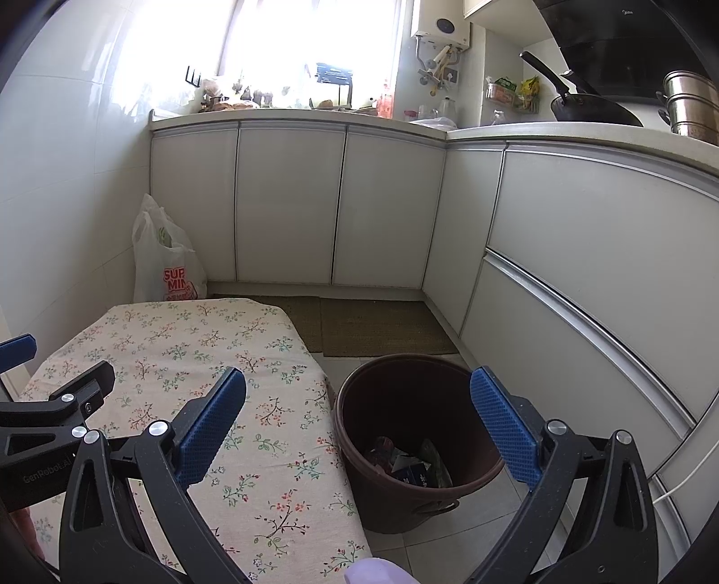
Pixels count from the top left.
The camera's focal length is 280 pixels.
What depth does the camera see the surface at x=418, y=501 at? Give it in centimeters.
Its depth is about 24.6 centimeters.

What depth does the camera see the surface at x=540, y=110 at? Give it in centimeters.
Its depth is about 96.5 centimeters.

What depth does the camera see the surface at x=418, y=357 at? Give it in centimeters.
Its depth is about 45.9 centimeters.

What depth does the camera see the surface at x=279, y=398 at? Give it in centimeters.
Its depth is about 37.7 centimeters.

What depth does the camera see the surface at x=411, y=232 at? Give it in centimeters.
Its depth is about 110.8 centimeters.

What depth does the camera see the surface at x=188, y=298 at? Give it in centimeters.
Its depth is about 90.0 centimeters.

